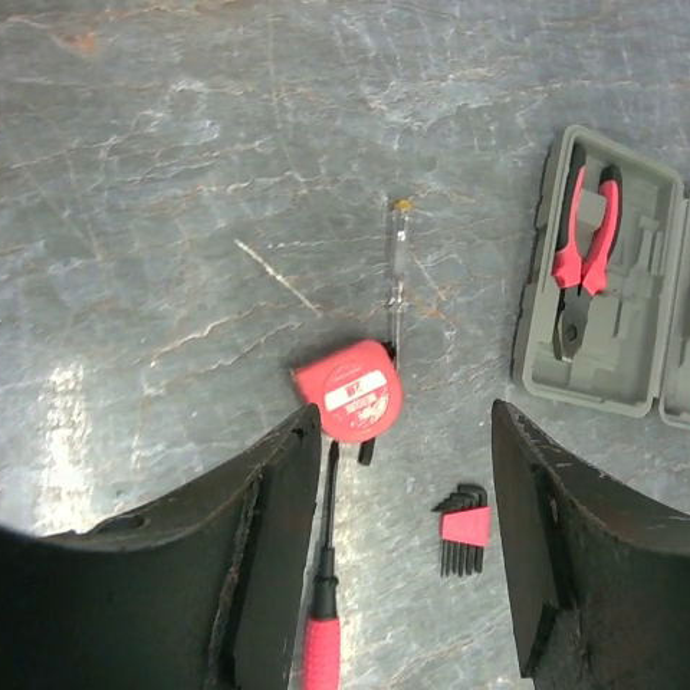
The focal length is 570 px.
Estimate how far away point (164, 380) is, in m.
0.325
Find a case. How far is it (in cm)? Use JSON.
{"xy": [660, 315], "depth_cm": 44.3}
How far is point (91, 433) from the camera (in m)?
0.310
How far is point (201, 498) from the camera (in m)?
0.086
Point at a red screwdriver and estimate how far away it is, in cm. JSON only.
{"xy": [322, 631], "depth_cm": 33.9}
